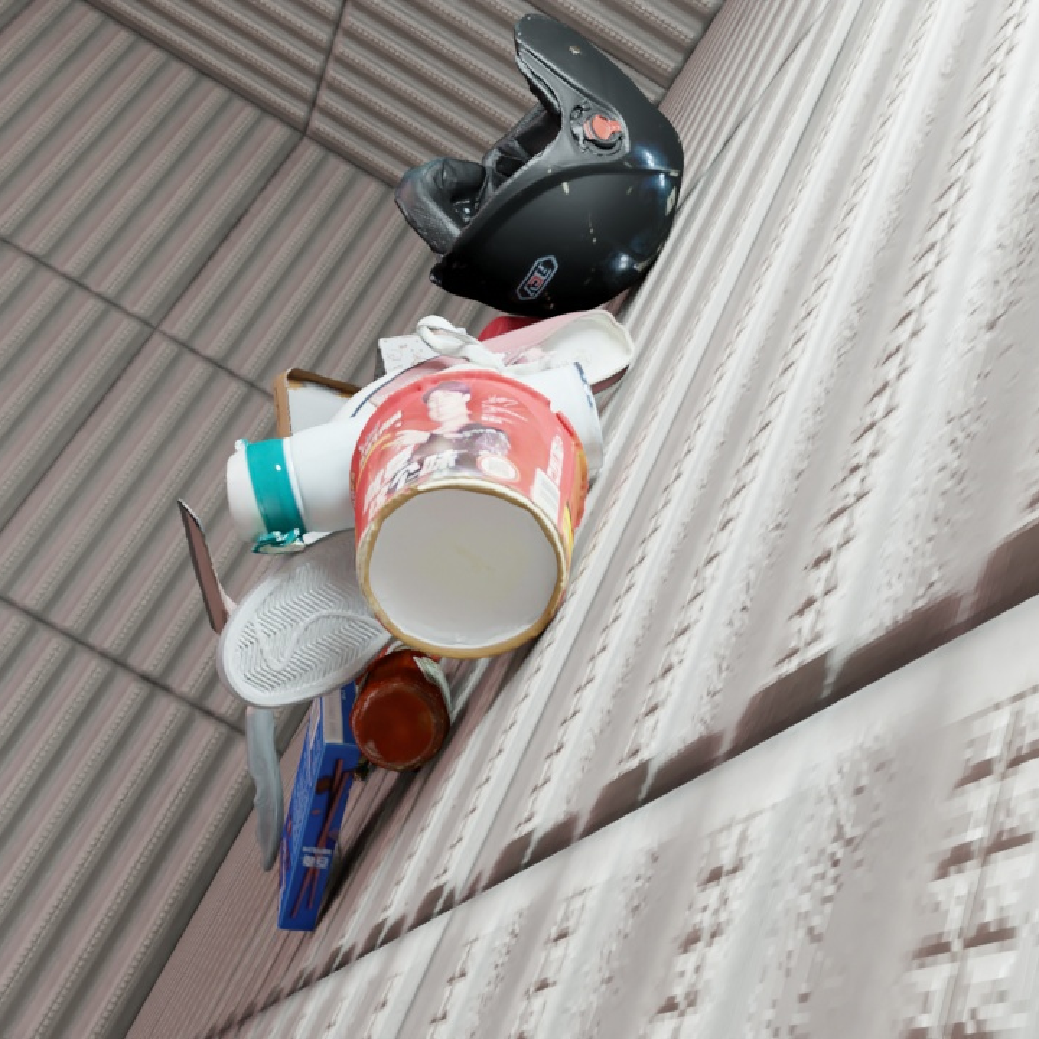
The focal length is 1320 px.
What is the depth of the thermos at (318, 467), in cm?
79.9
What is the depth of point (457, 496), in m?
0.66
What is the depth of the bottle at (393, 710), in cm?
87.8
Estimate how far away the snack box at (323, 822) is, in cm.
89.0
